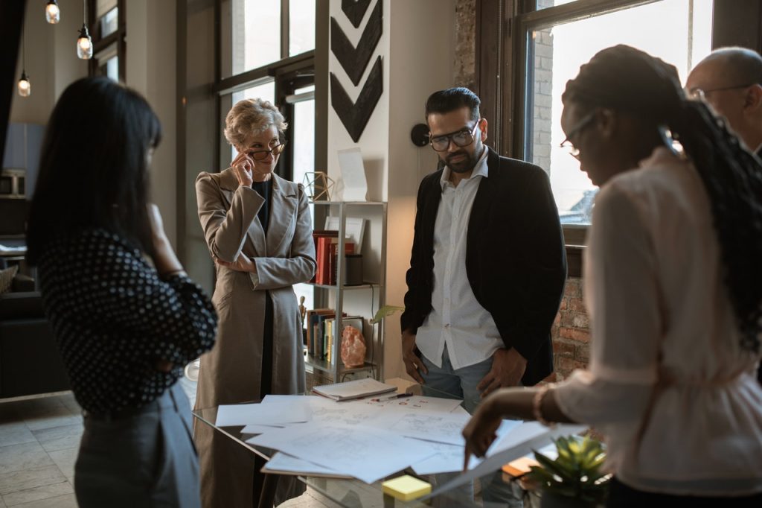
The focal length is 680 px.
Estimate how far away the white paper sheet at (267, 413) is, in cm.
185.6
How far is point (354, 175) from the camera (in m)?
4.23
